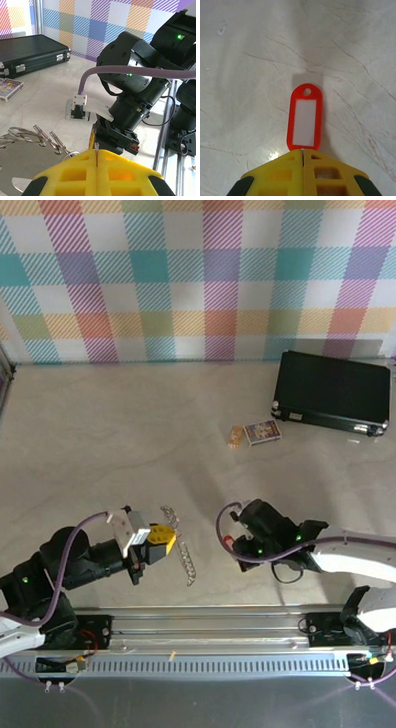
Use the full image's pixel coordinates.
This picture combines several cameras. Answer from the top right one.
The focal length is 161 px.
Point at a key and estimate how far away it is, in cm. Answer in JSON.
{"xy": [304, 118], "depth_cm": 11.0}
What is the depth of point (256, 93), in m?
0.125
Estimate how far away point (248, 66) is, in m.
0.127
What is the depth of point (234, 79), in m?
0.131
